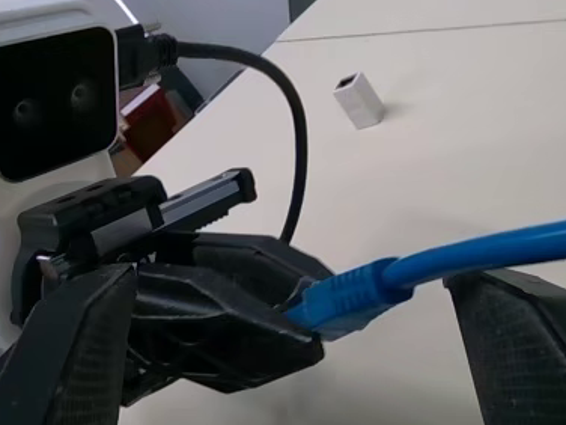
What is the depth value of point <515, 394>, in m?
0.081m
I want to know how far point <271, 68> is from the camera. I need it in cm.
22.9cm
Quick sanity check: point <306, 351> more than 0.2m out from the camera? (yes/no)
no
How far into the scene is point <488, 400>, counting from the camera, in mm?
90mm
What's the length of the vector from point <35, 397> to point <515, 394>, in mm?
61mm
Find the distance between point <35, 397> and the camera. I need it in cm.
6.0cm
